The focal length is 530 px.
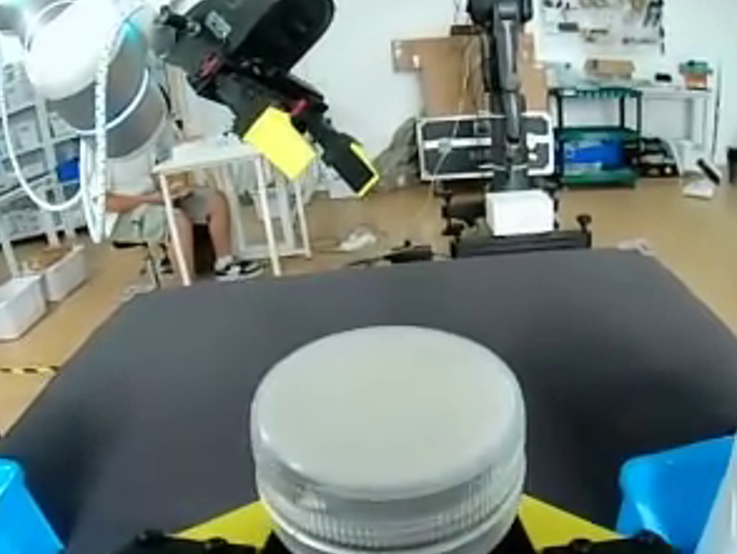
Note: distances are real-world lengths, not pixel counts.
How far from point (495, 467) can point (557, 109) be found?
4.059 meters

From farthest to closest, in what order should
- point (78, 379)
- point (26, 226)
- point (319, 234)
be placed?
point (26, 226), point (319, 234), point (78, 379)

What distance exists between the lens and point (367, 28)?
152.76 inches

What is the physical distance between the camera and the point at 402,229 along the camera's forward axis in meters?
3.148

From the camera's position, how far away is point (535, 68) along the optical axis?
10.467ft

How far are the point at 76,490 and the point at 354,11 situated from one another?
4169 millimetres

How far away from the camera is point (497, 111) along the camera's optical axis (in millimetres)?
2343

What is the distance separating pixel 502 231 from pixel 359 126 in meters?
2.150

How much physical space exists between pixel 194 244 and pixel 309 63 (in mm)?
2060

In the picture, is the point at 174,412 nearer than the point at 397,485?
No

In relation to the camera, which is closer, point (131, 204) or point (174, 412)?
point (174, 412)

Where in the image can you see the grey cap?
(392, 434)

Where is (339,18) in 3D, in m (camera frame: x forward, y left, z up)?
(3.863, 0.265, 2.051)

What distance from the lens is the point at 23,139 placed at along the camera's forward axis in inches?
161.55

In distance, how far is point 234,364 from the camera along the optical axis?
0.480 m

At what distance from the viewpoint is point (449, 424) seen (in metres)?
0.073

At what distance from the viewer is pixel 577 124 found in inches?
152.31

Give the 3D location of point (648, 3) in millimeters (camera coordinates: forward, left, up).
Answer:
(3551, -2249, 2338)
